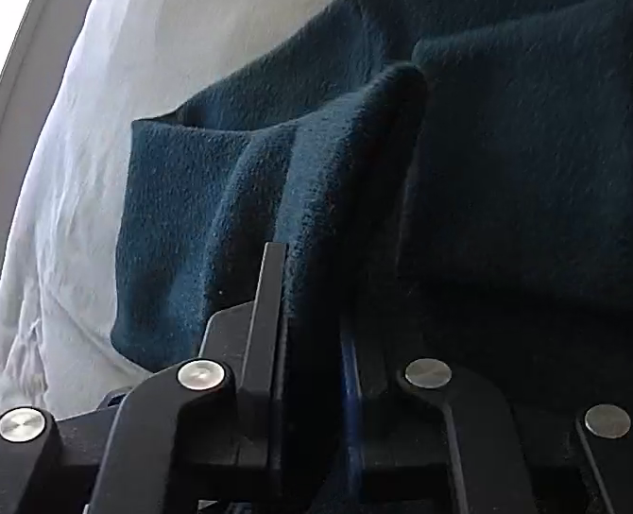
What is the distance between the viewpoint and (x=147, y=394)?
0.258 ft

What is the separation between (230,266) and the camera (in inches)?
6.86

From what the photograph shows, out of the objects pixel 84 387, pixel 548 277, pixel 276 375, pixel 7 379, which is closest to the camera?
pixel 276 375

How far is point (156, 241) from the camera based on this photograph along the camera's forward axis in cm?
22.0

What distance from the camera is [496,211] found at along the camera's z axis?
22.0 cm

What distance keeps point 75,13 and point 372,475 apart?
1.581 m

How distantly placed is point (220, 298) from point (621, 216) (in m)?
0.136

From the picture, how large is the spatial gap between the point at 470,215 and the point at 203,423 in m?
0.171

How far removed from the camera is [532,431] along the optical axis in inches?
2.92

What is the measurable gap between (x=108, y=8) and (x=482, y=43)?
1.815ft

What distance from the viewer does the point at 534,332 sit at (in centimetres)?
20.8

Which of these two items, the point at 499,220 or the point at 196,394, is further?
the point at 499,220

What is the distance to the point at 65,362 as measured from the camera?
48.8 centimetres

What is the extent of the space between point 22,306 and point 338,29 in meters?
0.500

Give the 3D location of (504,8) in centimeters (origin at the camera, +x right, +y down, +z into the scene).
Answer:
(8.1, -10.3, 22.5)

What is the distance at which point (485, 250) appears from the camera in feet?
0.734

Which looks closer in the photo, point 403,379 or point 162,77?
point 403,379

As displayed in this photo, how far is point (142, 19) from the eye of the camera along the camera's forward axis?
0.538 metres

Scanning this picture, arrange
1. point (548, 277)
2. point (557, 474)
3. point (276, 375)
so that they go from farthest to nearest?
point (548, 277)
point (276, 375)
point (557, 474)

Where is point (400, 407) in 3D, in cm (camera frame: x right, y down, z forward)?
(1.1, 2.2, 8.0)

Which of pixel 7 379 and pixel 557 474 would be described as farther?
pixel 7 379

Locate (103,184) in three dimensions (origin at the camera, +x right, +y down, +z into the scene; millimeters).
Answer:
(-192, -59, 503)

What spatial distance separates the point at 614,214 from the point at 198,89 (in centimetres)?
32.5
